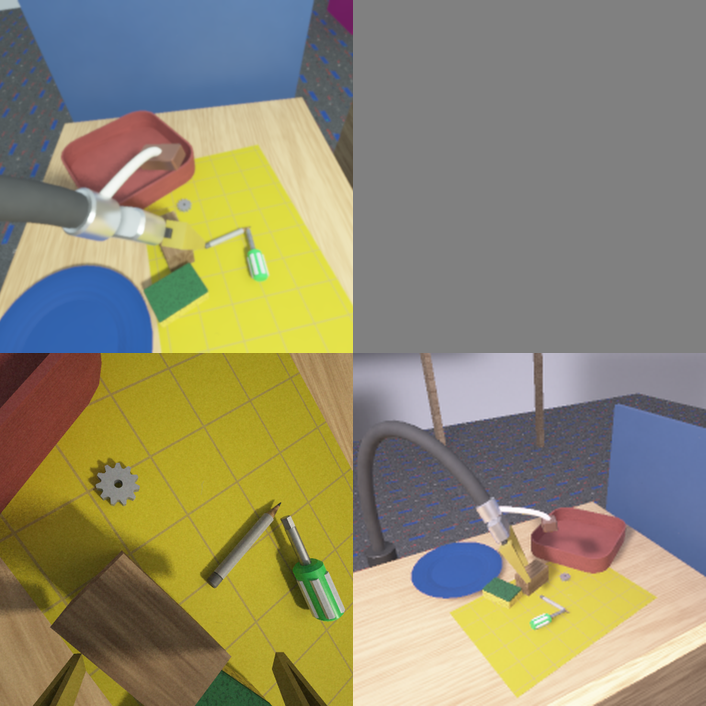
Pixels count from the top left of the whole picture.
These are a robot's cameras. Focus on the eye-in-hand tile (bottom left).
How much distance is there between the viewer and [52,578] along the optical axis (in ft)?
0.493

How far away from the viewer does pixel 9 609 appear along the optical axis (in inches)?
5.65

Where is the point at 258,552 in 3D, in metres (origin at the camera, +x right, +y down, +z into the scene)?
(0.071, 0.020, 0.192)

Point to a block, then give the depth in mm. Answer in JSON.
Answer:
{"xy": [141, 636], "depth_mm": 113}

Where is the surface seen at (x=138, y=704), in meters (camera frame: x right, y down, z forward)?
(-0.027, 0.127, 0.160)

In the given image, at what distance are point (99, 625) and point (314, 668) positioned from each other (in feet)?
0.667

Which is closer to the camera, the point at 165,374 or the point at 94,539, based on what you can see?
the point at 94,539

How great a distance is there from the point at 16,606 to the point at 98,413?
0.478 feet

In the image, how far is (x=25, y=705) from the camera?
0.143 meters

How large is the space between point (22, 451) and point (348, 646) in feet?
1.014

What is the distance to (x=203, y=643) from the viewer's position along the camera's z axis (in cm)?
12.1

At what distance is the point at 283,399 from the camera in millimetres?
208

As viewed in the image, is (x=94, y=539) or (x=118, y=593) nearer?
(x=118, y=593)

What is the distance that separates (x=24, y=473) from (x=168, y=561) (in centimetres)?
11.3

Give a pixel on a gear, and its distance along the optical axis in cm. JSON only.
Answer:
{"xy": [115, 478], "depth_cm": 15.6}

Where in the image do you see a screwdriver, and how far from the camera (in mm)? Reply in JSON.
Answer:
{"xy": [313, 579], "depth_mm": 178}

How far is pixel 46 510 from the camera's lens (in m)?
0.152

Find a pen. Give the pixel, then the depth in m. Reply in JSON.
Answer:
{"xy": [242, 548], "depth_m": 0.178}

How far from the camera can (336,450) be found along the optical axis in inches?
8.72

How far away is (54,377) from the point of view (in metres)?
0.114

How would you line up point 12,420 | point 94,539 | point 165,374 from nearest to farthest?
point 12,420 → point 94,539 → point 165,374
